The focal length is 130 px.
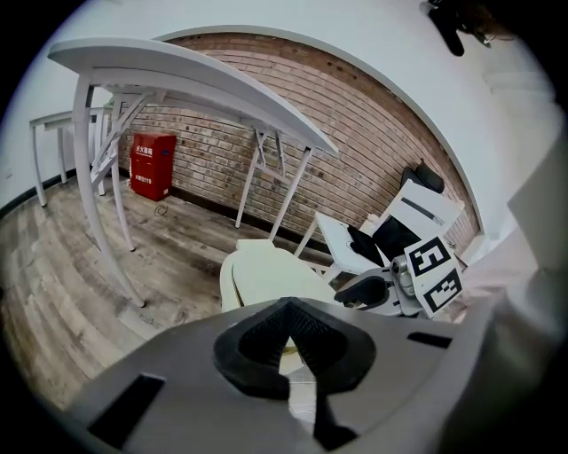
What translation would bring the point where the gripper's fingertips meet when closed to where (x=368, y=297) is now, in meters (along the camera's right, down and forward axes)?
(0.152, 0.080, 0.105)

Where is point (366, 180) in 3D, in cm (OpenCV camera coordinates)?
(61.9, -36.5, 90.0)

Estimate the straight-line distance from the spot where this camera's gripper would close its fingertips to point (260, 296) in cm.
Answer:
16.4

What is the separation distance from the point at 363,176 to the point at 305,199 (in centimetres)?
47.7

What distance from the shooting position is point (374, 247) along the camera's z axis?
1.874 feet

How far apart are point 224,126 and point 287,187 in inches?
25.58

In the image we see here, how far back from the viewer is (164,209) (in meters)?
0.83

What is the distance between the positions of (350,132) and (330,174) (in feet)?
1.07

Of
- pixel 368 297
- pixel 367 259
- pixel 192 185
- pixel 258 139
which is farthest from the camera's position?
pixel 192 185

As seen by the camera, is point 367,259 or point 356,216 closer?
point 367,259

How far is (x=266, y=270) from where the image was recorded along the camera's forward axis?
0.30 m

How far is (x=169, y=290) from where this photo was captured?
461 millimetres

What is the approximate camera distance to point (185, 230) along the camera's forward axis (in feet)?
2.56

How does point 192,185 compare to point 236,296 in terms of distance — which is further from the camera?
point 192,185

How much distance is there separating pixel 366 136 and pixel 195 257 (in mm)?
1356

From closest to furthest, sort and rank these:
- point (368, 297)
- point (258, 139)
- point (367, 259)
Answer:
point (368, 297) → point (367, 259) → point (258, 139)

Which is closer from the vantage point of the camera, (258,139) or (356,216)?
(258,139)

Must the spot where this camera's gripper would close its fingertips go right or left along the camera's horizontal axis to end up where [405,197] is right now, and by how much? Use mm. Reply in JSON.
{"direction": "right", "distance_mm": 662}

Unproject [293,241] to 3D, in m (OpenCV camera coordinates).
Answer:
(0.073, 0.123, 1.189)

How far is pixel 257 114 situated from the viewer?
28.6 centimetres

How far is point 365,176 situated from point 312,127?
2.540ft

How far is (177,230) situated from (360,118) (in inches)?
57.26

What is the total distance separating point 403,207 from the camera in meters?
0.59

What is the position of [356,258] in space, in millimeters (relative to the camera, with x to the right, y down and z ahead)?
(264, 113, 456)

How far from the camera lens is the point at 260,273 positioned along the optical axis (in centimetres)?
28.9

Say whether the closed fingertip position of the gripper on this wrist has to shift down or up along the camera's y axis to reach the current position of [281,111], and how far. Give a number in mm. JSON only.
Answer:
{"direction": "up", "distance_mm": 336}

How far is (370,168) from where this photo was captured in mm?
852
